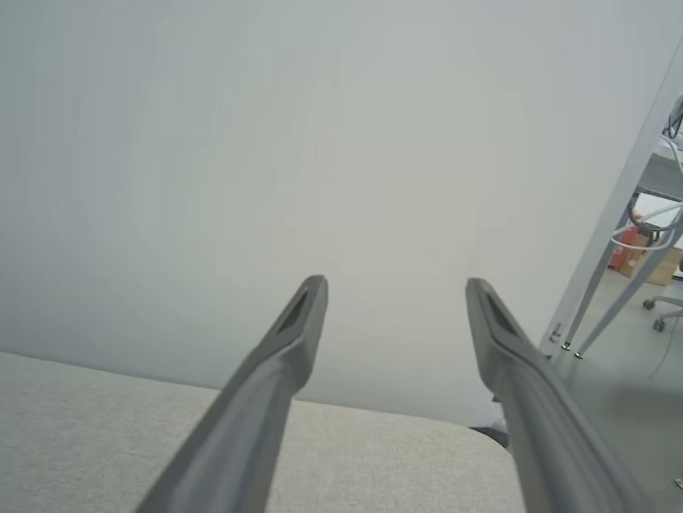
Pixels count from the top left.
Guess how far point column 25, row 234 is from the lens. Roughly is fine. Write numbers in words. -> Five hundred millimetres.
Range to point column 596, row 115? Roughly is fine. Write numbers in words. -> Four hundred four millimetres.
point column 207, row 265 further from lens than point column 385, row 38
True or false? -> True.
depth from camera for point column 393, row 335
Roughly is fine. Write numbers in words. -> Five hundred forty-six millimetres.
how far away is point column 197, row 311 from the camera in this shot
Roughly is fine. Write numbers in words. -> Five hundred sixty-four millimetres.
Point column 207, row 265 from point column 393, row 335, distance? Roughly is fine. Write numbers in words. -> Two hundred ninety-seven millimetres.
